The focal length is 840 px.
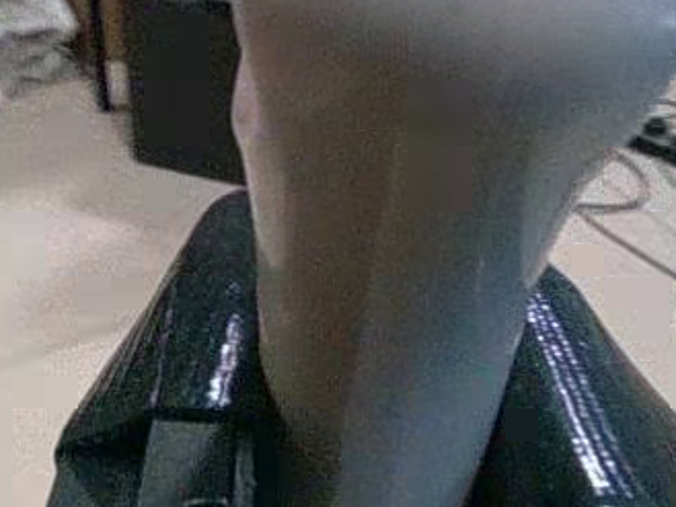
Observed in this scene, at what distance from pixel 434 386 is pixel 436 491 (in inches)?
0.55

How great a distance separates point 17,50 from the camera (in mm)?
1332

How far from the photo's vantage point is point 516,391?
0.071 m

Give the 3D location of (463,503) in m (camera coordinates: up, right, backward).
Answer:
(-0.022, 0.011, -0.077)

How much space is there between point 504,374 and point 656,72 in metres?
0.025

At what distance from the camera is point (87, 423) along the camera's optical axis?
0.068 m

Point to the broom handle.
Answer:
(442, 58)

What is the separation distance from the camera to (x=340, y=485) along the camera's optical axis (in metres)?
0.067

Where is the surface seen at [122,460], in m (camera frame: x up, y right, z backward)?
(-0.015, -0.016, -0.062)

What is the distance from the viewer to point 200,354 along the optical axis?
0.209ft

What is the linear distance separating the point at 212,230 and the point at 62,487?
2.6cm

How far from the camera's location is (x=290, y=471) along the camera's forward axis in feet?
0.223

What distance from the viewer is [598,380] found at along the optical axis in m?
0.071

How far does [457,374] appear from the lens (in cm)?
5.9
